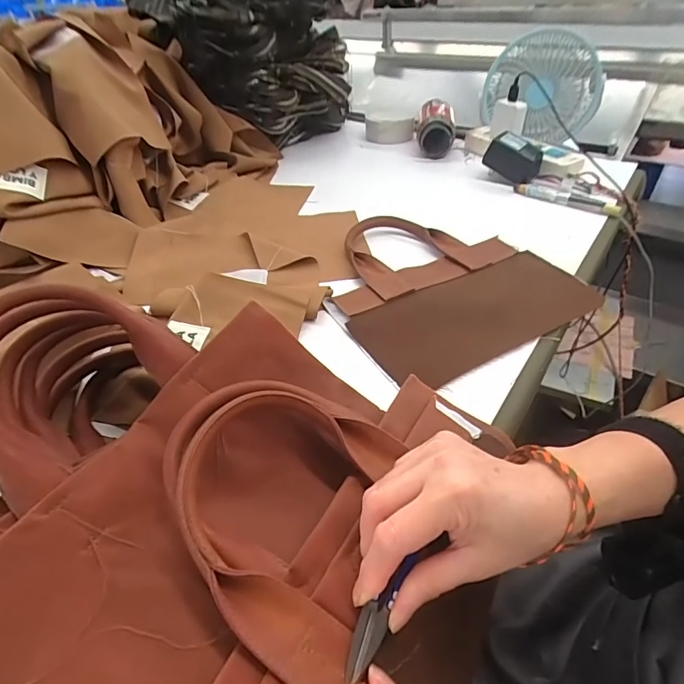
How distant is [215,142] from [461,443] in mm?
655

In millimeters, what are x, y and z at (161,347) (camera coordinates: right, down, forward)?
(-124, 4, 305)

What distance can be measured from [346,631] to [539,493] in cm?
12.7

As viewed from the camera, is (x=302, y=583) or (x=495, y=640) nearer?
(x=302, y=583)

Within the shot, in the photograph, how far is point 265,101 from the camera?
0.710m

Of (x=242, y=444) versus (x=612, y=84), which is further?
(x=612, y=84)

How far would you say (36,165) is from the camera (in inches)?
19.71

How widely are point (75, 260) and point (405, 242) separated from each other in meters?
0.396

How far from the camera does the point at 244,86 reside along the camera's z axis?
0.685 metres

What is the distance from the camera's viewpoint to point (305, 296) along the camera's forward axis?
1.482 feet

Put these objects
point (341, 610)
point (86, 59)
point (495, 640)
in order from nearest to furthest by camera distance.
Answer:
point (341, 610) < point (495, 640) < point (86, 59)

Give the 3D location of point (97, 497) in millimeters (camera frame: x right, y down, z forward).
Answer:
(-149, 95, 269)

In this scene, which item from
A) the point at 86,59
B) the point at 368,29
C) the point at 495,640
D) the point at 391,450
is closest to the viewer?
the point at 391,450

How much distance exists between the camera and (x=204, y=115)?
69.4 cm

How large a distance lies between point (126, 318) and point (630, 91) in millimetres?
969

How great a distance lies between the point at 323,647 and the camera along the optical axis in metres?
0.230

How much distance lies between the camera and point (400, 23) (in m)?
0.952

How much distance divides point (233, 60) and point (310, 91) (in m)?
0.139

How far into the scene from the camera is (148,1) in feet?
2.701

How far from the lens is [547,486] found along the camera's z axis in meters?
0.246

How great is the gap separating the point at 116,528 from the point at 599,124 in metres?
0.980

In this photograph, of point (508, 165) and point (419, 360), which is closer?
point (419, 360)

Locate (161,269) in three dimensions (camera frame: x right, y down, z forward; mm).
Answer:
(-213, -86, 521)
